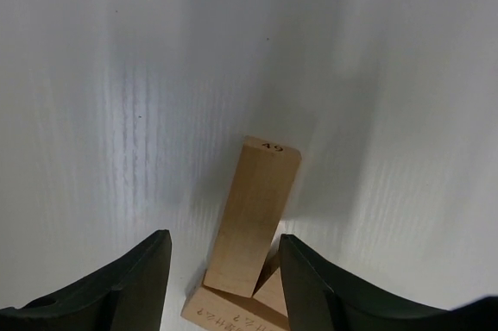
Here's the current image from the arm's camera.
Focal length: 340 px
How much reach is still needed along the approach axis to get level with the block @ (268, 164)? 1.6 cm
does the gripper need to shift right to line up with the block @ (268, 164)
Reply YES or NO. YES
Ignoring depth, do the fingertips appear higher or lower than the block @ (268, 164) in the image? lower
